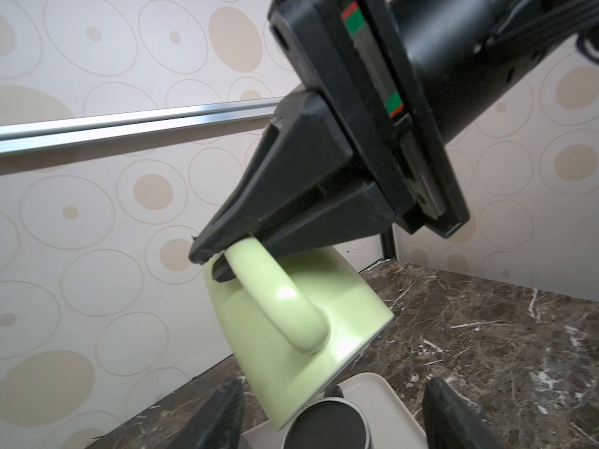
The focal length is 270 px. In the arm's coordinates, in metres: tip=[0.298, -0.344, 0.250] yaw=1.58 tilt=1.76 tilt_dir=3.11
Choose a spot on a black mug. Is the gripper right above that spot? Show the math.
Black mug: at (327, 435)
Going straight down, the gripper lands at: (330, 394)
Error right in the picture ≈ -0.032 m
Error up in the picture ≈ 0.107 m, after correcting for the viewing angle (in raw pixels, the point is below the landing spot)
Picture right, in the arm's axes = (cos(yaw), sin(yaw)) = (cos(1.58), sin(1.58)) = (-0.009, 1.000)
Picture up, in the arm's axes = (-sin(yaw), cos(yaw)) = (-1.000, -0.009)
Move = error right × picture right + error up × picture up = -0.032 × (-0.009, 1.000) + 0.107 × (-1.000, -0.009) = (-0.107, -0.033) m
New position = tip + move = (0.298, -0.344) + (-0.107, -0.033) = (0.191, -0.377) m
Length of the move = √((-0.107)² + (-0.033)²) = 0.112 m
Lined up (within 0.02 m)? 0.112 ≥ 0.02, so no
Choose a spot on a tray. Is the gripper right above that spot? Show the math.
Tray: at (371, 383)
Going straight down, the gripper lands at: (330, 394)
Error right in the picture ≈ 0.015 m
Error up in the picture ≈ 0.248 m
Picture right, in the arm's axes = (cos(yaw), sin(yaw)) = (cos(1.58), sin(1.58)) = (-0.009, 1.000)
Picture up, in the arm's axes = (-sin(yaw), cos(yaw)) = (-1.000, -0.009)
Move = error right × picture right + error up × picture up = 0.015 × (-0.009, 1.000) + 0.248 × (-1.000, -0.009) = (-0.248, 0.013) m
New position = tip + move = (0.298, -0.344) + (-0.248, 0.013) = (0.050, -0.331) m
Length of the move = √((-0.248)² + 0.013²) = 0.248 m
Lined up (within 0.02 m)? 0.248 ≥ 0.02, so no
